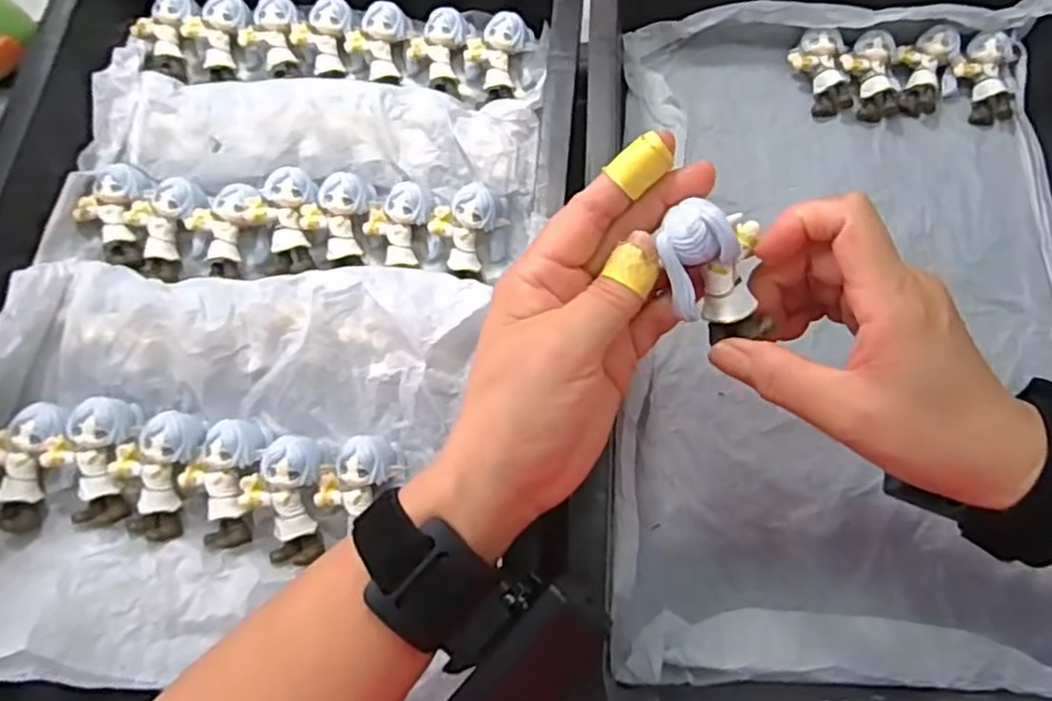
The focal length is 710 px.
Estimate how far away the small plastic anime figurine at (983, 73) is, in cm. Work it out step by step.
Edges: (988, 33), (982, 126)
Real size ≈ 6.4 cm
Apparent size = √((988 − 982)² + (126 − 33)²) = 93 px
Depth = focal length × real size ÷ apparent size = 710 × 6.4 ÷ 93 = 48.9 cm
